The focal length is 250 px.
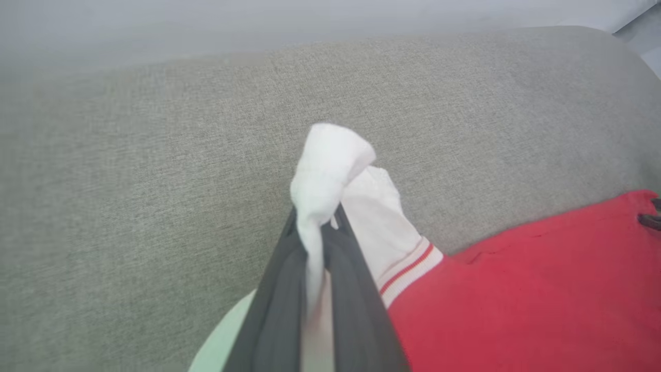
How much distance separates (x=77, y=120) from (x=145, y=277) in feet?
0.406

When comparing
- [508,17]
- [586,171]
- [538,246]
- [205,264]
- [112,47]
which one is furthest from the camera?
[508,17]

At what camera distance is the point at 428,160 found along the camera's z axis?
19.8 cm

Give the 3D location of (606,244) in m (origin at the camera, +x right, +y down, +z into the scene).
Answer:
(0.230, 0.055, 0.197)

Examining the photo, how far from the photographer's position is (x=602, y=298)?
0.171 meters

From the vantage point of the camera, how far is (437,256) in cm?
15.7

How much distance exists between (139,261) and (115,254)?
0.047 feet

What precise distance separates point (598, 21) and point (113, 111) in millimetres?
929

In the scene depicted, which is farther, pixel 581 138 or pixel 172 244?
pixel 581 138

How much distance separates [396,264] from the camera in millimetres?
149

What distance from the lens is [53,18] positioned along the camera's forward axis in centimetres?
26.6

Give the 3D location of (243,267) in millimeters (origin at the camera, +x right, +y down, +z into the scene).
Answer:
(-50, 52, 146)

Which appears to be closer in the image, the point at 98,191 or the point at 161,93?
the point at 98,191

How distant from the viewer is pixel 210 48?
360 mm

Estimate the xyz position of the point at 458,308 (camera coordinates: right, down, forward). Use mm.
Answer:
(76, 77, 145)

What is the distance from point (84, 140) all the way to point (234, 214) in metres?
0.114

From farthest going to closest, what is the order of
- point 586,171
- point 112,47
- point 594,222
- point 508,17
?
point 508,17 → point 112,47 → point 586,171 → point 594,222

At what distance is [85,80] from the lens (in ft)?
0.599

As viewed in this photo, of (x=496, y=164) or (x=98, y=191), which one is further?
(x=496, y=164)

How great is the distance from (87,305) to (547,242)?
11.87 inches

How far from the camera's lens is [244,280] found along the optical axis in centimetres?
14.3

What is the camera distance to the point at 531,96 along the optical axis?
0.842 feet

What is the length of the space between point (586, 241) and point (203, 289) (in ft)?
0.935
